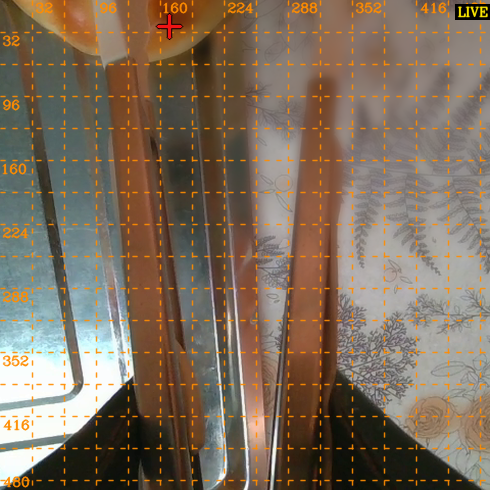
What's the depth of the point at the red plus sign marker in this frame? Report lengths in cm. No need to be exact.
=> 14 cm
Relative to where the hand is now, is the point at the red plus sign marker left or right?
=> Left
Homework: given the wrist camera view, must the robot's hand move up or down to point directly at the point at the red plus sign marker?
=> Up
